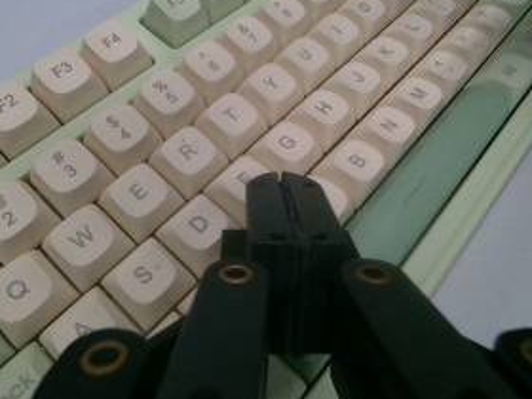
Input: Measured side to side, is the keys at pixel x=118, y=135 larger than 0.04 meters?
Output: nope
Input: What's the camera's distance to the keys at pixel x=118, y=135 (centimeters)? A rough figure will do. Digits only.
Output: 12
